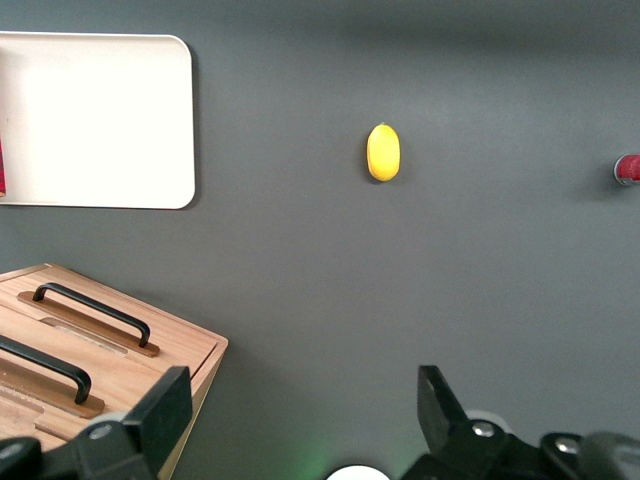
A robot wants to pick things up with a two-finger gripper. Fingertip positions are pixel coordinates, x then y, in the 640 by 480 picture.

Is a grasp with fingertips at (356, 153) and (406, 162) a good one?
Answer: Yes

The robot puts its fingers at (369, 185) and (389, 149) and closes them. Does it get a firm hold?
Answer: No

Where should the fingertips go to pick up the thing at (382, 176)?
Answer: [[360, 155], [402, 152]]

